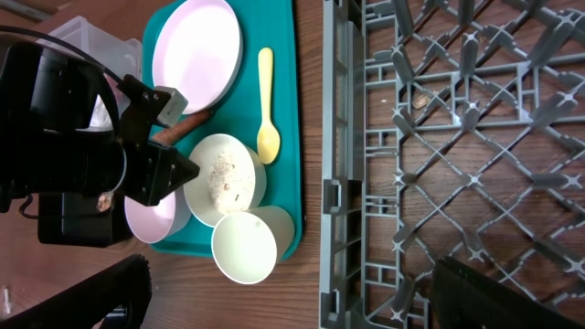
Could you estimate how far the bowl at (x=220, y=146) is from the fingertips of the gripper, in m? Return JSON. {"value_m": 0.334}
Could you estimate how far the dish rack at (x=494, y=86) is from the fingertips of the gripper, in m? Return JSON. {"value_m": 0.262}
